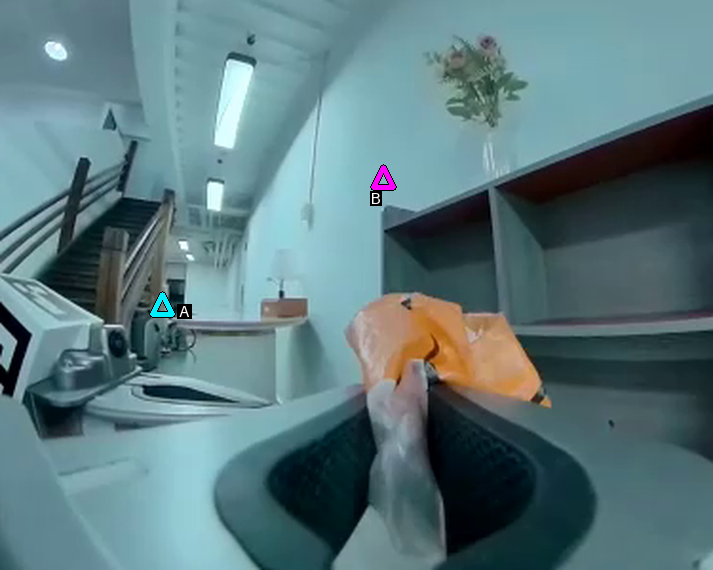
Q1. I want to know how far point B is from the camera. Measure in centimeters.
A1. 93.4

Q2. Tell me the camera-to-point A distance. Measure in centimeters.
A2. 371.3

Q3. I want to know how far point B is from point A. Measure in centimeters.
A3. 394.9

